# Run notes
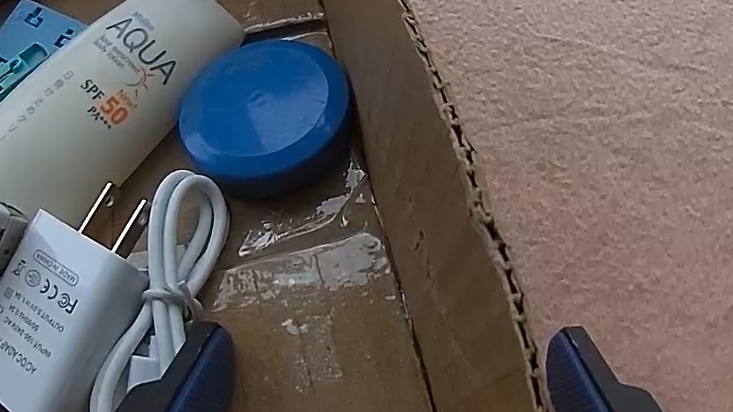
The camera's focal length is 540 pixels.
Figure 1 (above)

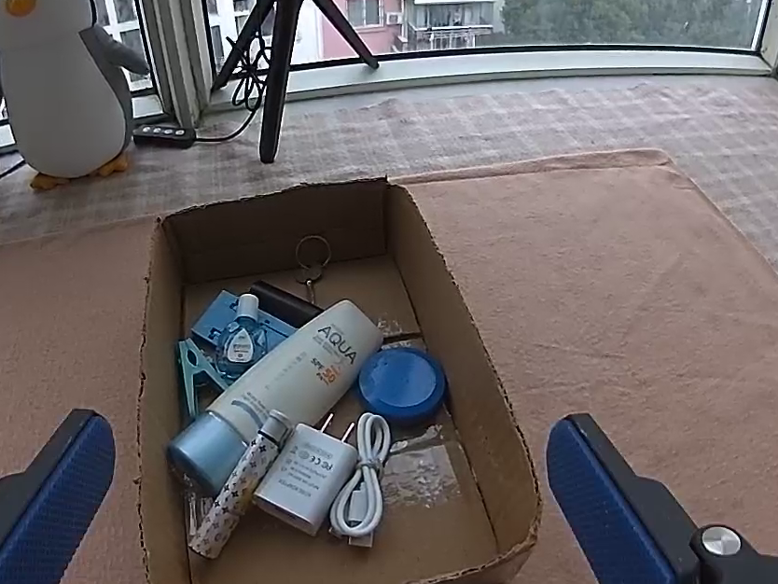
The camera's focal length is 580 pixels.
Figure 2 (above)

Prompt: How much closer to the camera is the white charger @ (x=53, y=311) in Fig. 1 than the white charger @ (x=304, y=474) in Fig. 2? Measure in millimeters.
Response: 164

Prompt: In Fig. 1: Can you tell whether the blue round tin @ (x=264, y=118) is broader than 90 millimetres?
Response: no

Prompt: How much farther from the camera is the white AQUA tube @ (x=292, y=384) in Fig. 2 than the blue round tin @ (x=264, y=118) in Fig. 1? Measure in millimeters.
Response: 162

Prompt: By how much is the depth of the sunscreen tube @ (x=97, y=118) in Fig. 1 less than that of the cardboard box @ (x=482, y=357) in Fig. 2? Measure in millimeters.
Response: 141

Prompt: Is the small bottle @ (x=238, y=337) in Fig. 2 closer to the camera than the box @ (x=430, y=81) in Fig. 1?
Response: no

